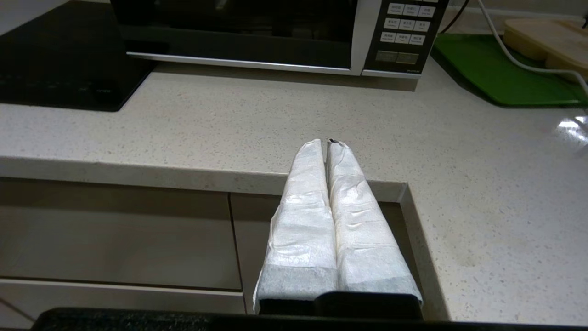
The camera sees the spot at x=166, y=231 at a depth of 46.3 cm.
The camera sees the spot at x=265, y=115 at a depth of 42.2 cm.
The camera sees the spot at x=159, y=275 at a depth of 58.1 cm.
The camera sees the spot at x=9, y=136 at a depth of 37.2 cm.
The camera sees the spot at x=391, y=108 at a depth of 44.6 cm.
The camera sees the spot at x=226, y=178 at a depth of 34.5 cm.
